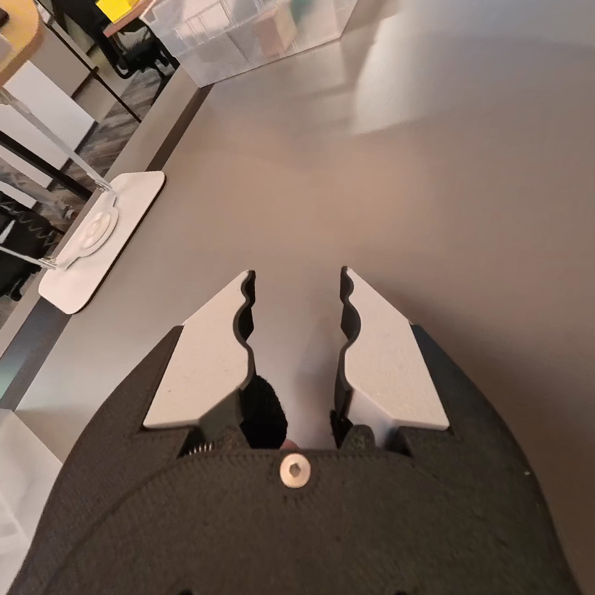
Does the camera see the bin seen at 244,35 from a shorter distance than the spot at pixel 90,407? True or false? false
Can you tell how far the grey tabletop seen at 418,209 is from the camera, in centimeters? ~17.2 centimeters
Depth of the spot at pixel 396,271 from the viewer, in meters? ~0.162 meters
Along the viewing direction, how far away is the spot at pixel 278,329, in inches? ~7.1 inches
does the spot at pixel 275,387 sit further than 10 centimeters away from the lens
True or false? true
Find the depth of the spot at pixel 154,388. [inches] ~2.7 inches
